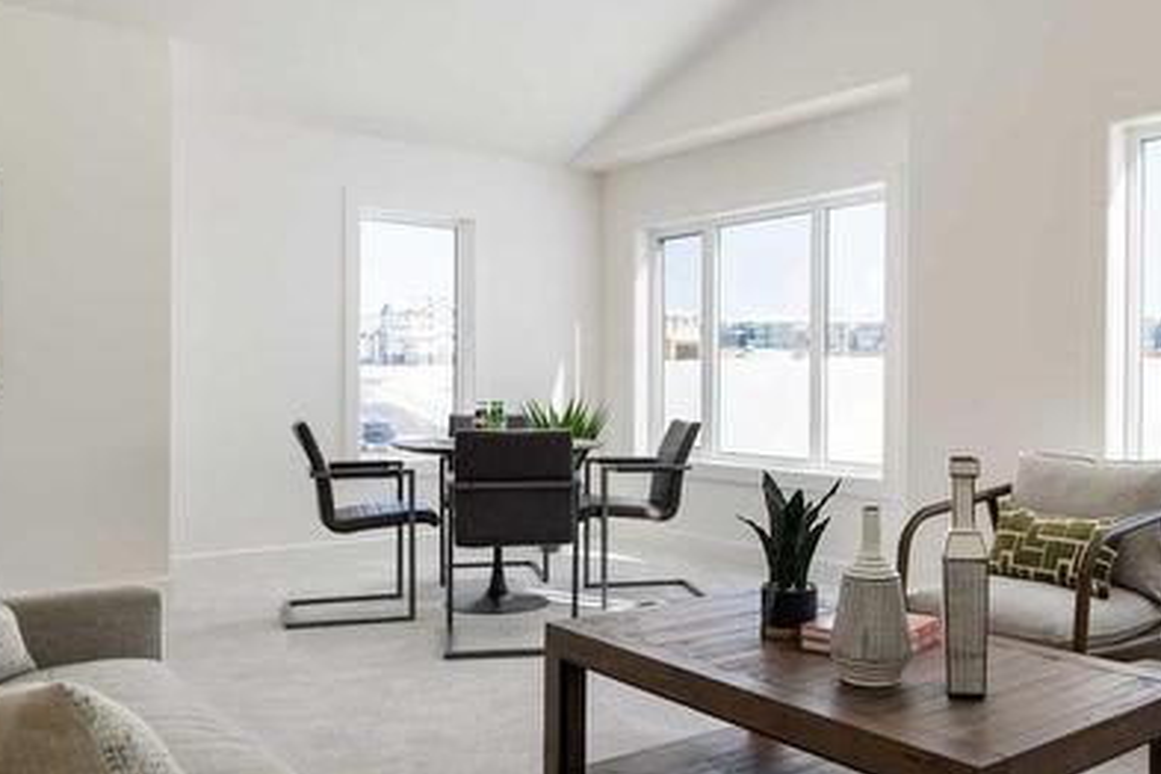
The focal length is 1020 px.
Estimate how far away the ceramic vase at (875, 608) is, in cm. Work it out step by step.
Edges: (871, 504), (871, 689)
Actual size ≈ 37.3 cm
Apparent size = 689 − 504 = 185 px
Depth = focal length × actual size ÷ apparent size = 1020 × 37.3 ÷ 185 = 205.7 cm
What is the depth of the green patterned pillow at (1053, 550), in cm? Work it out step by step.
Edges: (993, 534), (1115, 557)
Actual size ≈ 39.1 cm
Apparent size = √((1115 − 993)² + (557 − 534)²) = 124 px
Depth = focal length × actual size ÷ apparent size = 1020 × 39.1 ÷ 124 = 321.6 cm
